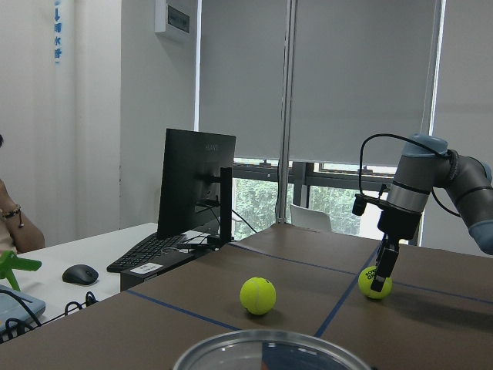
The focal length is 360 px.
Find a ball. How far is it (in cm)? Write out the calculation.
Location: (257, 293)
Edge pixels: (244, 282), (271, 308)
Size in pixels = √((271 − 244)² + (308 − 282)²) = 37 px
Physical size ≈ 6.8 cm
Depth = focal length × physical size / size in pixels = 360 × 6.8 / 37 = 66.2 cm
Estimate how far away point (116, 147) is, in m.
2.273
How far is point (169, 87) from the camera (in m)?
2.623
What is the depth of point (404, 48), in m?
2.253
